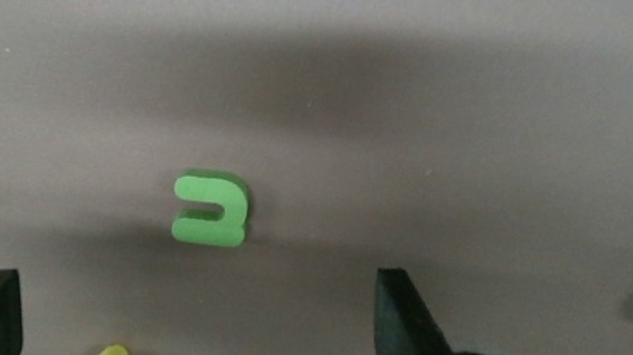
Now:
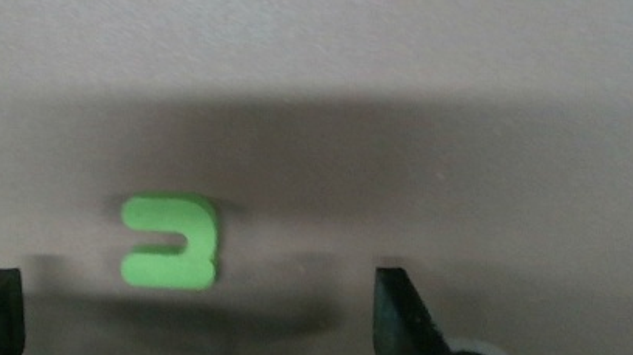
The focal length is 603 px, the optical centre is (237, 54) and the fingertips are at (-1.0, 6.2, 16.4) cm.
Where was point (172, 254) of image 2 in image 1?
[211, 219]
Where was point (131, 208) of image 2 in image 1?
[181, 183]
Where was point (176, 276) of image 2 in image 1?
[213, 236]
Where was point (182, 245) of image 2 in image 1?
[219, 213]
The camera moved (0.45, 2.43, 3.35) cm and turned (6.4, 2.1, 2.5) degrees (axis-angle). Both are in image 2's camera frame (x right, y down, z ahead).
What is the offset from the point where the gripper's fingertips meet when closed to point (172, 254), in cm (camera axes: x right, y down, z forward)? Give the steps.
Same point in image 1: (211, 219)
Lens distortion: small
Without the rotation = (211, 219) rotated by (-6.4, -2.1, -2.5) degrees = (196, 296)
Parallax in y = 296 - 254 = 42 px
Pixels from centre = 296 - 54 = 242 px
Depth = (focal length * move down - pixels from centre * move ahead) / parallax = (603 * 2.43 - 242 * 3.35) / 42 = (1465.29 - 810.7) / 42 = 654.59 / 42 = 15.6 cm
Right of the camera = (x - centre x) * depth / focal length = (172 - 237) * 15.6 / 603 = -1.7 cm
Down from the camera = (y - centre y) * depth / focal length = (254 - 54) * 15.6 / 603 = 5.2 cm
Offset = (right, down, depth) - fingertips = (-1.7, 5.2, 15.6) - (-1.0, 6.2, 16.4) = (-0.7, -1.0, -0.8) cm
Would the fingertips close on that exact spot? maybe
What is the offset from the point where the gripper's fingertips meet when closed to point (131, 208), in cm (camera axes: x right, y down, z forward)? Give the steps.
Same point in image 1: (181, 183)
Lens distortion: small
Without the rotation = (181, 183) rotated by (-6.4, -2.1, -2.5) degrees = (164, 259)
Parallax in y = 259 - 208 = 51 px
Pixels from centre = 259 - 54 = 205 px
Depth = (focal length * move down - pixels from centre * move ahead) / parallax = (603 * 2.43 - 205 * 3.35) / 51 = (1465.29 - 686.75) / 51 = 778.54 / 51 = 15.3 cm
Right of the camera = (x - centre x) * depth / focal length = (131 - 237) * 15.3 / 603 = -2.7 cm
Down from the camera = (y - centre y) * depth / focal length = (208 - 54) * 15.3 / 603 = 3.9 cm
Offset = (right, down, depth) - fingertips = (-2.7, 3.9, 15.3) - (-1.0, 6.2, 16.4) = (-1.7, -2.3, -1.1) cm
Would the fingertips close on that exact spot? no
